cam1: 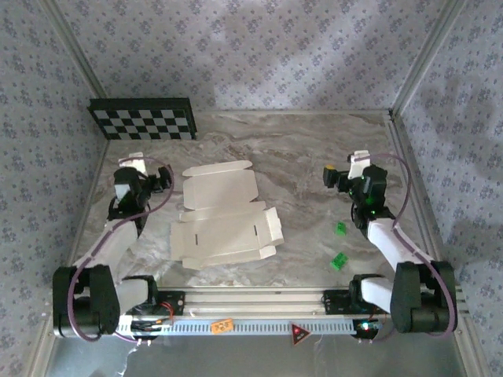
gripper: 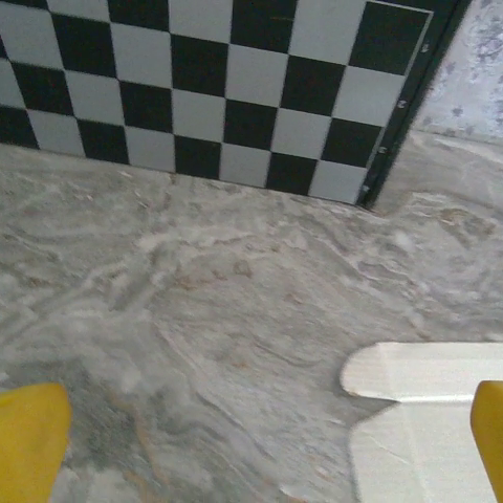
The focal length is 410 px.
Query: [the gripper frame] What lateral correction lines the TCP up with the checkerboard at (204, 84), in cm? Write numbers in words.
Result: Left five centimetres
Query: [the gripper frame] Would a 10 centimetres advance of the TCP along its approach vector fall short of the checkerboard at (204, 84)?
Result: Yep
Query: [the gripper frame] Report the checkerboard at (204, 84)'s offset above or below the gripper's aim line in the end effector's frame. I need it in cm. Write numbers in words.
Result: Up five centimetres
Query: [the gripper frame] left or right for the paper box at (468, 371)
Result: Right
